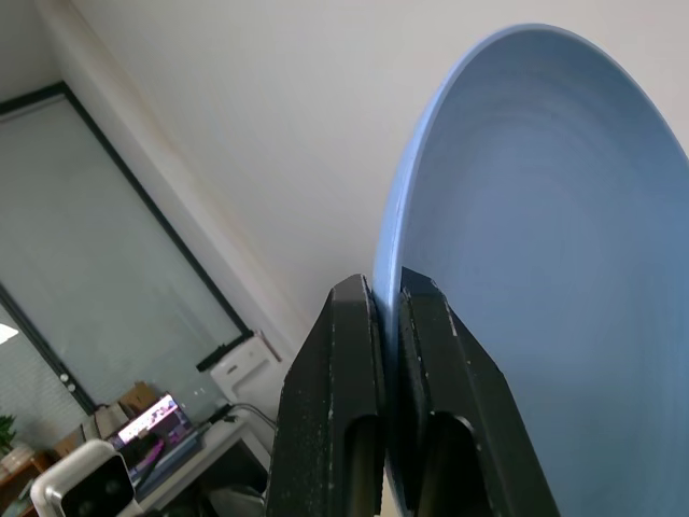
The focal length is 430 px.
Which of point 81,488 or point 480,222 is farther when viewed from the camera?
point 81,488

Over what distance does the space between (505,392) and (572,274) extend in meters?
0.12

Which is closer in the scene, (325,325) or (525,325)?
(325,325)

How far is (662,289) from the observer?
17.7 cm

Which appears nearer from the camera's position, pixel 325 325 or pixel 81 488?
pixel 325 325

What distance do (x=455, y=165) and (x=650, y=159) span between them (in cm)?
10.8

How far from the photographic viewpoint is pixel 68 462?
228 millimetres

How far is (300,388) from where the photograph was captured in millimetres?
66

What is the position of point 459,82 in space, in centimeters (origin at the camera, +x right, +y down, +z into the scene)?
(3.4, -4.9, 11.7)

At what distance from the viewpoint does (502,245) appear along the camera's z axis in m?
0.14

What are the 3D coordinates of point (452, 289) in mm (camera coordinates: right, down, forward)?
(34, 10, 125)

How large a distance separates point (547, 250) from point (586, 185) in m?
0.04

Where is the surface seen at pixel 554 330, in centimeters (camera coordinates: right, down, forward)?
(8.1, 2.7, 15.4)

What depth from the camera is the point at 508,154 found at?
144 mm

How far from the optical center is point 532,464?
58mm

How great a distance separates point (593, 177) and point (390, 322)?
13.9 cm

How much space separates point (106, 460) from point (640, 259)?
11.39 inches

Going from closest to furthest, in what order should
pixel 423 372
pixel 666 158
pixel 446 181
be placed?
1. pixel 423 372
2. pixel 446 181
3. pixel 666 158

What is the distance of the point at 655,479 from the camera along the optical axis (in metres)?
0.15

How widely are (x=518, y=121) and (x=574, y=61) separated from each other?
30mm

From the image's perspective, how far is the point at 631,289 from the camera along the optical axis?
0.18m

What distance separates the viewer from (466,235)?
0.13 metres

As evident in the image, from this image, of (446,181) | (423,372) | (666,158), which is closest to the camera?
(423,372)
